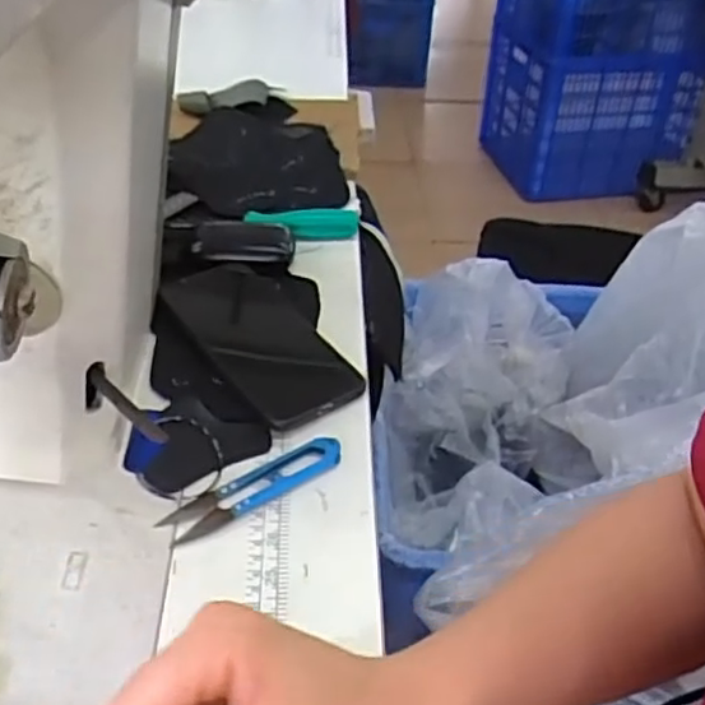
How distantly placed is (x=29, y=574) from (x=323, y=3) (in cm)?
131.8

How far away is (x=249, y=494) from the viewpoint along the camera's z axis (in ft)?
1.581

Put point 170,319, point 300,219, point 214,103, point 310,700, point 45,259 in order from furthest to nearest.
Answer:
point 214,103, point 300,219, point 170,319, point 45,259, point 310,700

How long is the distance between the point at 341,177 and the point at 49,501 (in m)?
0.448

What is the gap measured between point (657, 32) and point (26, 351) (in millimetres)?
2489

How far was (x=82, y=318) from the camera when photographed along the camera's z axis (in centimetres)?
40.3

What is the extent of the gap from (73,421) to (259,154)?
425 millimetres

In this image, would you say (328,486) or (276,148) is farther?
(276,148)

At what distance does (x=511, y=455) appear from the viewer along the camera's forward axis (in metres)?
0.893

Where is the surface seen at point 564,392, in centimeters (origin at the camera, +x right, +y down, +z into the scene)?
(23.7, 4.4, 90.5)

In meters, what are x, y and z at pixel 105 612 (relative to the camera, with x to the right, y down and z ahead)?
(-0.128, 0.134, 0.418)

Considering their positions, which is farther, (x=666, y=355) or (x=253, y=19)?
(x=253, y=19)

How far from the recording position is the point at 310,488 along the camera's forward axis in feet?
1.613

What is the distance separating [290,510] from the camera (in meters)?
0.480

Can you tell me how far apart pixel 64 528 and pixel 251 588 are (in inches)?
4.32

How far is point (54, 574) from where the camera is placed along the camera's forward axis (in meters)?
0.427

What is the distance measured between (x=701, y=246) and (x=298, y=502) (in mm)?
541

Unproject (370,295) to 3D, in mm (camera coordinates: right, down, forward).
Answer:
(15, -47, 667)

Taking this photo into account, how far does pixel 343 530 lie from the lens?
47.2 cm

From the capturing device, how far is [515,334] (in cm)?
93.0

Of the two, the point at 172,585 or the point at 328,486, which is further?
the point at 328,486

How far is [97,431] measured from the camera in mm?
467

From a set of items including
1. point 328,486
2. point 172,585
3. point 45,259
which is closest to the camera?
point 45,259
